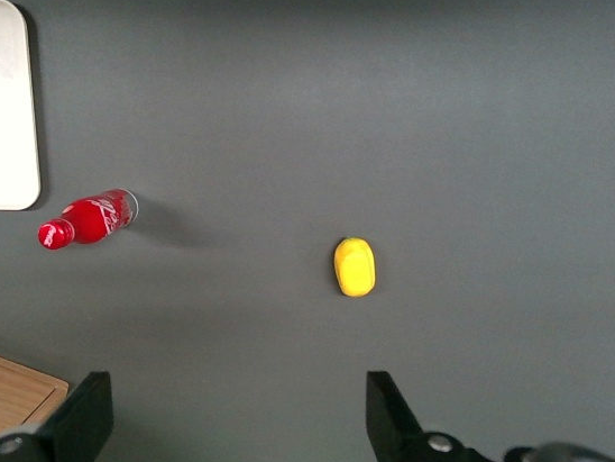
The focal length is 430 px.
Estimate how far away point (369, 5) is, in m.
0.531
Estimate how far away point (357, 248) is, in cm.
55.5
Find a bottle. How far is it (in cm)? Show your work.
Pixel: (90, 218)
Edge pixels: (81, 199), (94, 241)
Size in pixels = sqrt((94 - 81)^2 + (241 - 199)^2) = 44 px
Real size: about 4.9 cm
Distance from the camera = focal length * real size / size in pixels = 430 * 4.9 / 44 = 47.9 cm
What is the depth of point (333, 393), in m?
0.636
